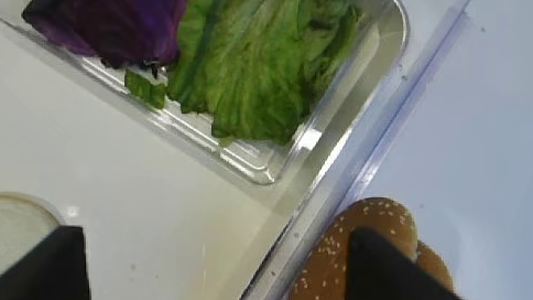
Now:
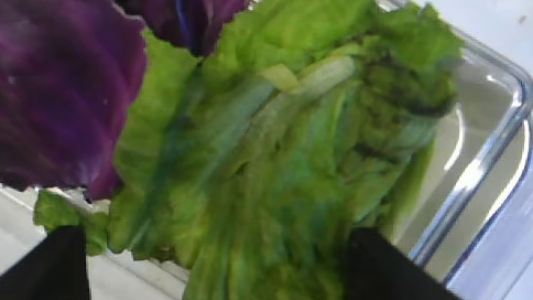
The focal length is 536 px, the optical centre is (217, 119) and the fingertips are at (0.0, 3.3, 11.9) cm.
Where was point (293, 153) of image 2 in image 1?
[276, 25]
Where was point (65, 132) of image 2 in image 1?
[150, 20]
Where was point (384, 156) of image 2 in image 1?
[324, 25]
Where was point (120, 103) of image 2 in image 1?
[180, 4]
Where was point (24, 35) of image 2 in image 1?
out of view
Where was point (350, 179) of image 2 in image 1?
[307, 42]
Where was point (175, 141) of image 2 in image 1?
[209, 30]
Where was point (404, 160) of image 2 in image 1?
[335, 27]
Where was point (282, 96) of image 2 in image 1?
out of view
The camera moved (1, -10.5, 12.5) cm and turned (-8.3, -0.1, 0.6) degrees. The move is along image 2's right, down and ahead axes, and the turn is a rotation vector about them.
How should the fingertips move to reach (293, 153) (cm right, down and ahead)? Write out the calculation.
Same point in image 1: (276, 25)
Lens distortion: small
With the camera's turn undone = (276, 25) rotated by (8.3, 0.1, -0.6) degrees = (278, -58)
Disparity in y = -58 - 153 = -211 px
Pixels from centre = -58 - 119 = -177 px
Depth = (focal length * move down - pixels from centre * move ahead) / disparity = (536 * (-10.5) - (-177) * 12.5) / (-211) = (-5628 - (-2212.5)) / (-211) = -3415.5 / (-211) = 16.2 cm
Right of the camera = (x - centre x) * depth / focal length = (293 - 217) * 16.2 / 536 = 2.3 cm
Down from the camera = (y - centre y) * depth / focal length = (153 - 119) * 16.2 / 536 = 1.0 cm
From the fingertips = (right, down, depth) - fingertips = (2.3, 1.0, 16.2) - (0.0, 3.3, 11.9) = (2.3, -2.3, 4.3) cm
Between the fingers? no
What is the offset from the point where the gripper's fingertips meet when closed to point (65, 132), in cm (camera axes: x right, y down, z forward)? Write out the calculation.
Same point in image 1: (150, 20)
Lens distortion: small
With the camera's turn undone = (150, 20) rotated by (8.3, 0.1, -0.6) degrees = (147, -62)
Disparity in y = -62 - 132 = -194 px
Pixels from centre = -62 - 119 = -181 px
Depth = (focal length * move down - pixels from centre * move ahead) / disparity = (536 * (-10.5) - (-181) * 12.5) / (-194) = (-5628 - (-2262.5)) / (-194) = -3365.5 / (-194) = 17.3 cm
Right of the camera = (x - centre x) * depth / focal length = (65 - 217) * 17.3 / 536 = -4.9 cm
Down from the camera = (y - centre y) * depth / focal length = (132 - 119) * 17.3 / 536 = 0.4 cm
From the fingertips = (right, down, depth) - fingertips = (-4.9, 0.4, 17.3) - (0.0, 3.3, 11.9) = (-4.9, -2.9, 5.4) cm
Between the fingers? no
